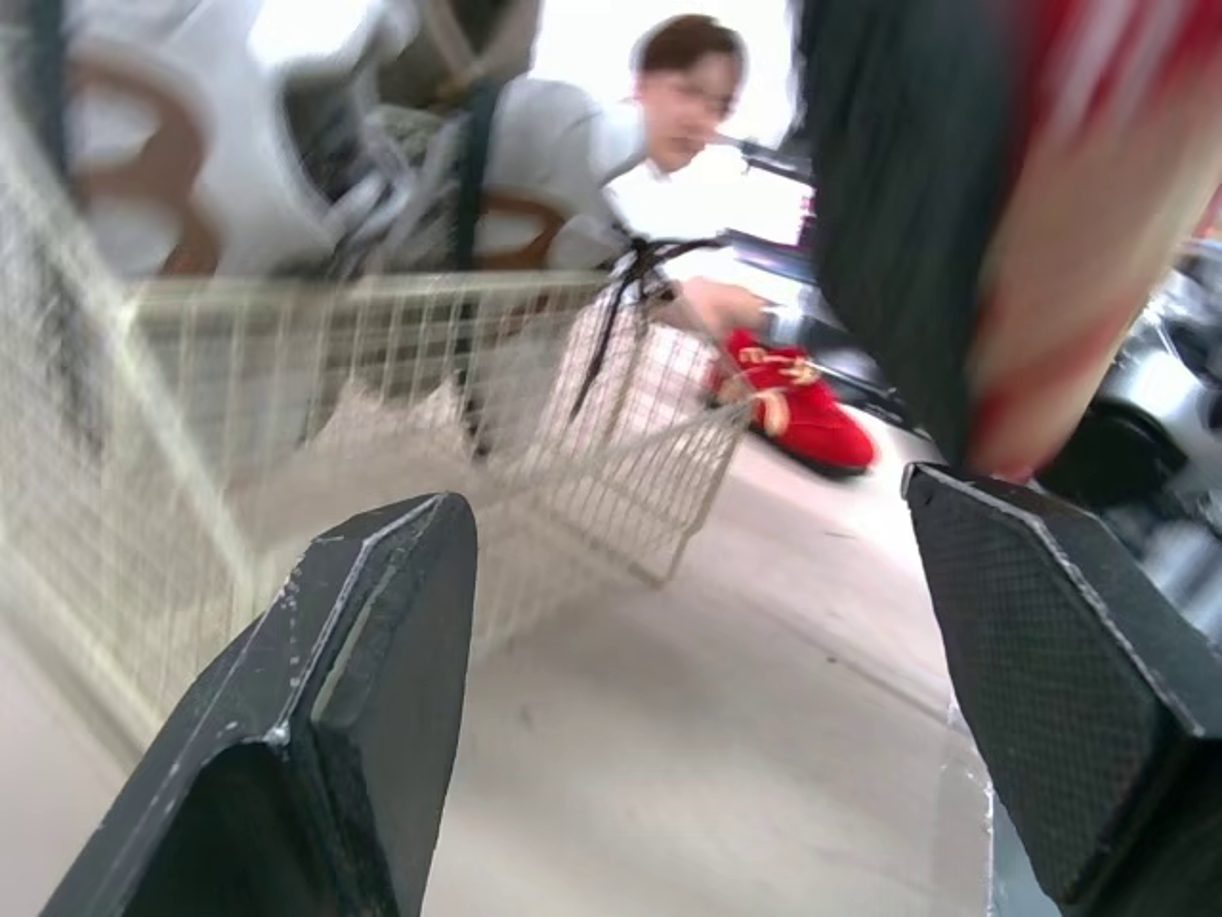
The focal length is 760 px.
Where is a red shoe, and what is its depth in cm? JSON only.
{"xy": [799, 419], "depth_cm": 59.5}
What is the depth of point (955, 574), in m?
0.089
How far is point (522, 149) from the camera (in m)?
0.269
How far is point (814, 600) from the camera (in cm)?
42.0
